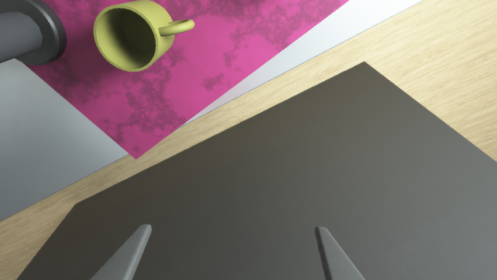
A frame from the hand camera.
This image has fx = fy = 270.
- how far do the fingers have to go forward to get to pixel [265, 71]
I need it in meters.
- 0.307 meters
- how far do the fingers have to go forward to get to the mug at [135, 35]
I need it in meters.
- 0.302 meters
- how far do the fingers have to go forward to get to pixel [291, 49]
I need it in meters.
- 0.307 meters
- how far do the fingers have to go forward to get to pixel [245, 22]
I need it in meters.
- 0.307 meters
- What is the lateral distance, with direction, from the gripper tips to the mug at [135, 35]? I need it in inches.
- 6.1 inches left
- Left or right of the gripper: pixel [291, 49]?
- right
